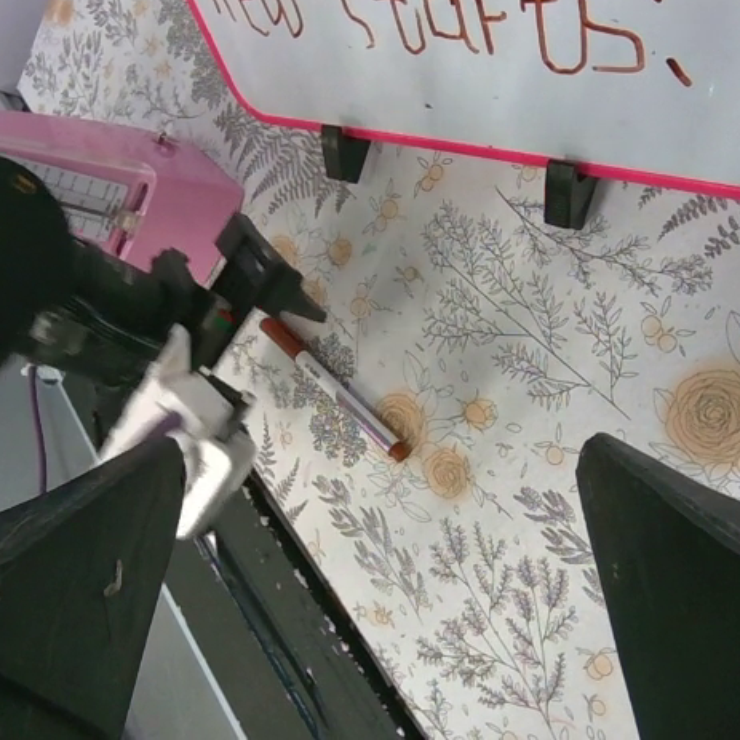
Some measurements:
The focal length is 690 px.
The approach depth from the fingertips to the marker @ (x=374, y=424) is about 0.15 m.
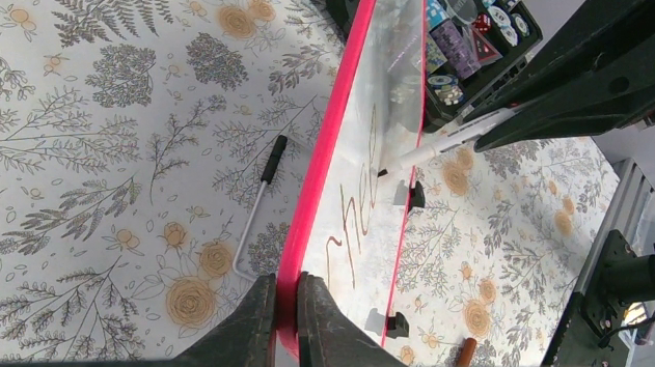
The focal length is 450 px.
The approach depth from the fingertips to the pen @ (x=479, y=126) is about 0.13 m.
